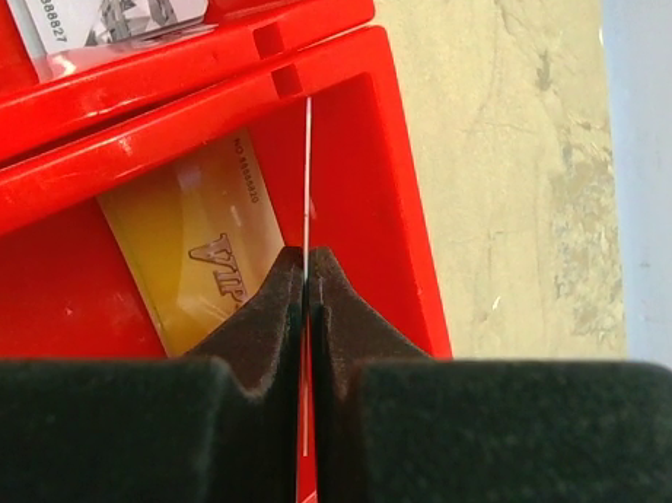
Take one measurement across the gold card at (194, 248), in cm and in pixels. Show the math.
Real span ≈ 5.5 cm
Opposite edges: (132, 276), (273, 213)
Span in the image = √((273 − 132)² + (276 − 213)²) = 154 px
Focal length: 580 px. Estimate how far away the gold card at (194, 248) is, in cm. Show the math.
Depth = focal length × real span ÷ span in the image = 580 × 5.5 ÷ 154 = 20.7 cm
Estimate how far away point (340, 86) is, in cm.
15.4
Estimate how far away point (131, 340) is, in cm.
19.4
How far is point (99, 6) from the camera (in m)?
0.168
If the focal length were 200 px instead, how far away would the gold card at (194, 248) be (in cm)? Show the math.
Depth = focal length × real span ÷ span in the image = 200 × 5.5 ÷ 154 = 7.1 cm
